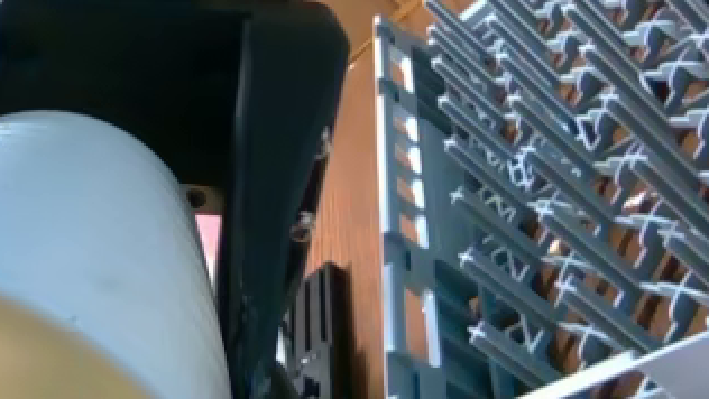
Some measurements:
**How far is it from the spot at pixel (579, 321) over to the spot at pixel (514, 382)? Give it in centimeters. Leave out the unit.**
5.6

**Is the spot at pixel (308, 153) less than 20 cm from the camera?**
yes

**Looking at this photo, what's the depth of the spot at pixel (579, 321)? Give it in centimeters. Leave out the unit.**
46.8

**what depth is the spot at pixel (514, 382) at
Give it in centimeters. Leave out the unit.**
48.4

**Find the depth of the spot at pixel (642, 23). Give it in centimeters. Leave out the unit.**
56.9

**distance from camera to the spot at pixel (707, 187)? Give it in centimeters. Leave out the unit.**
46.1

